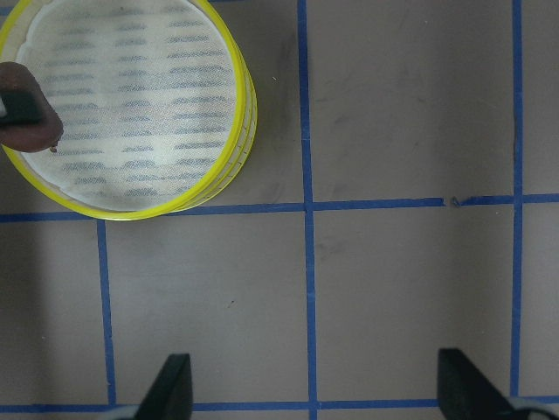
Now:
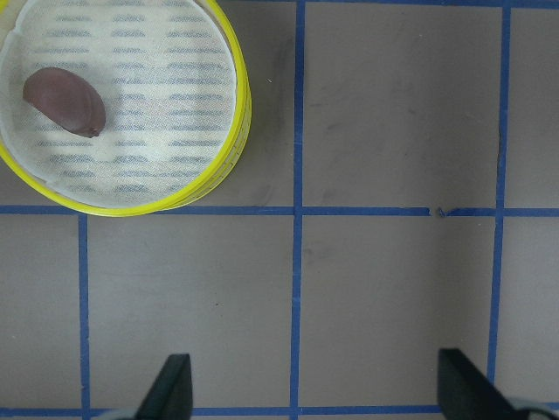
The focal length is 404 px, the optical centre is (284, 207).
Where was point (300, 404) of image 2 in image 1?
[319, 399]
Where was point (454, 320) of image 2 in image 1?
[474, 312]
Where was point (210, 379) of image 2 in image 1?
[230, 375]
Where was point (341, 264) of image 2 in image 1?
[355, 258]
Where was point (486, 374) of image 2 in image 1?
[511, 366]
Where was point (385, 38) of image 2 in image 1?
[390, 27]
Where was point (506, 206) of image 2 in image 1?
[524, 192]
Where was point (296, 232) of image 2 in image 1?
[307, 228]
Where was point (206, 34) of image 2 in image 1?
[207, 37]
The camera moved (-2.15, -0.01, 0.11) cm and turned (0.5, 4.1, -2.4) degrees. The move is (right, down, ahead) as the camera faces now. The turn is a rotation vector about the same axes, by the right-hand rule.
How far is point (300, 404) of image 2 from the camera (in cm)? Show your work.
Match in image 1: (319, 399)
Lens distortion: small
Corrected for the turn = (319, 399) rotated by (-0.5, -4.1, 2.4) degrees = (282, 403)
Shift in x = 282 - 300 = -18 px
Pixels from centre = 282 - 284 = -2 px
Depth = (focal length * move right - pixels from centre * move ahead) / shift = (404 * (-2.15) - (-2) * 0.11) / (-18) = (-868.6 - (-0.22)) / (-18) = -868.38 / (-18) = 48.2 cm
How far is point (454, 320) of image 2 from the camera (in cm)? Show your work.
Match in image 1: (474, 312)
Lens distortion: small
Corrected for the turn = (474, 312) rotated by (-0.5, -4.1, 2.4) degrees = (436, 320)
Shift in x = 436 - 454 = -18 px
Pixels from centre = 436 - 284 = 152 px
Depth = (focal length * move right - pixels from centre * move ahead) / shift = (404 * (-2.15) - 152 * 0.11) / (-18) = (-868.6 - 16.72) / (-18) = -885.32 / (-18) = 49.2 cm
